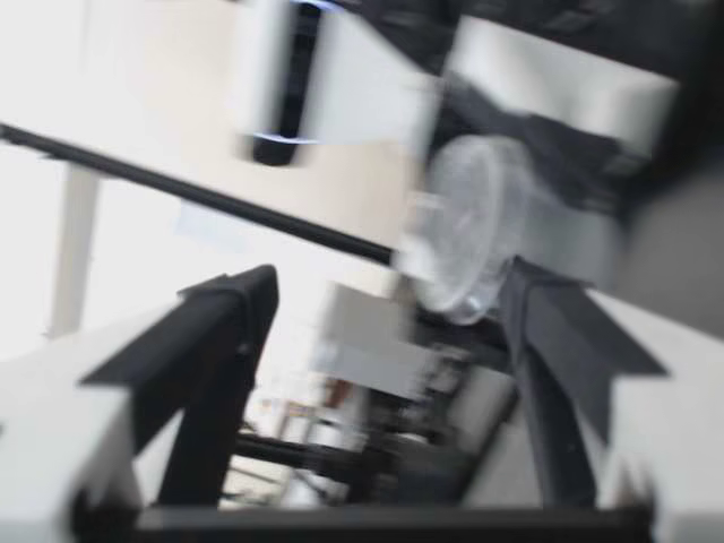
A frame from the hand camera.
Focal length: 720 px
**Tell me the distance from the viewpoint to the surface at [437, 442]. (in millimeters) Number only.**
876

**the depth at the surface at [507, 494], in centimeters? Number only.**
68.8

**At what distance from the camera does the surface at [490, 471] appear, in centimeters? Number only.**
75.4

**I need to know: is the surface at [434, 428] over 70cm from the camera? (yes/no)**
yes

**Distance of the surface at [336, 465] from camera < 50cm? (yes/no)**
no

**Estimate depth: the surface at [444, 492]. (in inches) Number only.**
32.2

